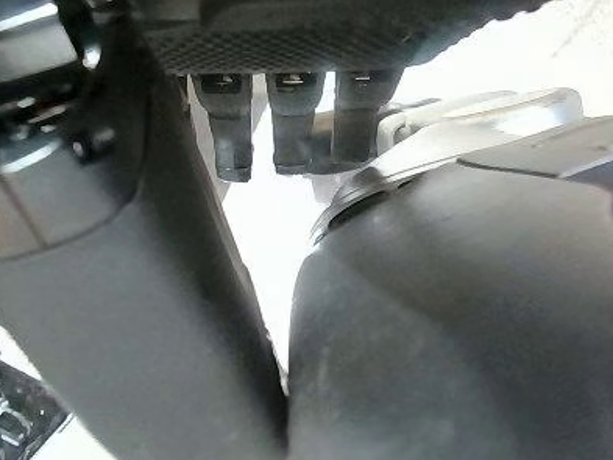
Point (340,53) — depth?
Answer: 6.6 centimeters from the camera.
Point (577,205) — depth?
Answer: 9.2 centimeters from the camera.
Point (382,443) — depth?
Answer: 6.4 centimeters from the camera.
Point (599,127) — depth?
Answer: 13.7 centimeters from the camera.
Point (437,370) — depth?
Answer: 6.6 centimeters from the camera.
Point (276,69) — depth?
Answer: 7.4 centimeters from the camera.
